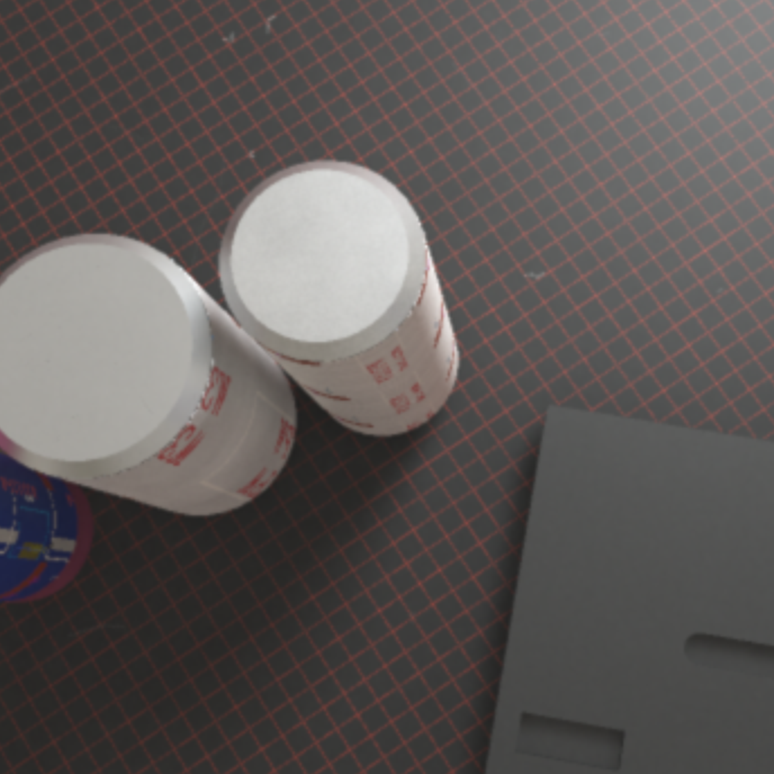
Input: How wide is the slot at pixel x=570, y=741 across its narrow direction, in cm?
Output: 1.3
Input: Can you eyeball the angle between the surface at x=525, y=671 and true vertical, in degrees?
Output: 90
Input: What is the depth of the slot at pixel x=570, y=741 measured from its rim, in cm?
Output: 0.4
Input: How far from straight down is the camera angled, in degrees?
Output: 13
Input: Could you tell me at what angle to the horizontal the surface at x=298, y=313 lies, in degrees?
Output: 0
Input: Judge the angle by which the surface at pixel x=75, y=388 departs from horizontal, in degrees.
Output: 0
